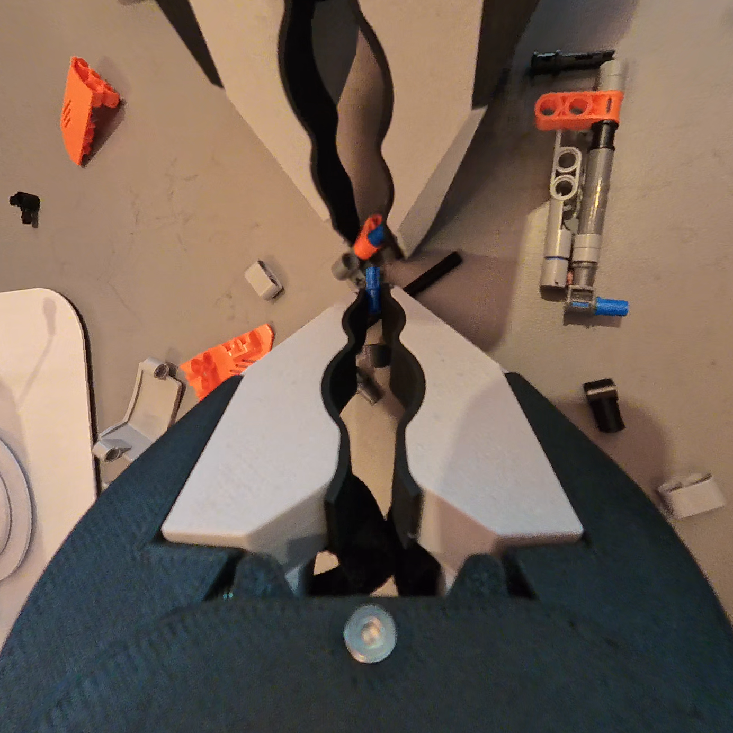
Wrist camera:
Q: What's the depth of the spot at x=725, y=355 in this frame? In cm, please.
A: approx. 12.4 cm
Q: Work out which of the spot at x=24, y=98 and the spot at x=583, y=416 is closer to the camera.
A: the spot at x=583, y=416
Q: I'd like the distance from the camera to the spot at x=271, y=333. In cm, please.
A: approx. 17.4 cm
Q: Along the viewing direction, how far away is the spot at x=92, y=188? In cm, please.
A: approx. 20.3 cm
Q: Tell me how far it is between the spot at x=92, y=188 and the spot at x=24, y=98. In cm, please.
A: approx. 6.7 cm
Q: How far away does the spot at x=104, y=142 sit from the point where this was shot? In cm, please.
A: approx. 19.7 cm
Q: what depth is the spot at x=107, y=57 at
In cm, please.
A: approx. 19.1 cm
